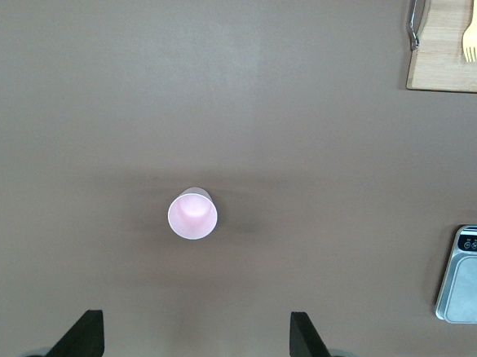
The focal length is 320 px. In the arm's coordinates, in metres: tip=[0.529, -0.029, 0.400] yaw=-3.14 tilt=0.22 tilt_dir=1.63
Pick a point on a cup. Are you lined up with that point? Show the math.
Cup: at (193, 215)
Going straight down, the gripper lands at: (209, 165)
Gap right in the picture ≈ -0.028 m
Gap up in the picture ≈ -0.083 m
Picture right, in the arm's axes = (cos(yaw), sin(yaw)) = (cos(-3.14), sin(-3.14)) = (-1.000, -0.002)
Picture up, in the arm's axes = (-sin(yaw), cos(yaw)) = (0.002, -1.000)
Move = gap right × picture right + gap up × picture up = -0.028 × (-1.000, -0.002) + (-0.083) × (0.002, -1.000) = (0.028, 0.083) m
Target = tip + move = (0.529, -0.029) + (0.028, 0.083) = (0.557, 0.054) m
Length of the move = √(0.028² + 0.083²) = 0.088 m
Lined up (within 0.02 m)? 0.088 ≥ 0.02, so no
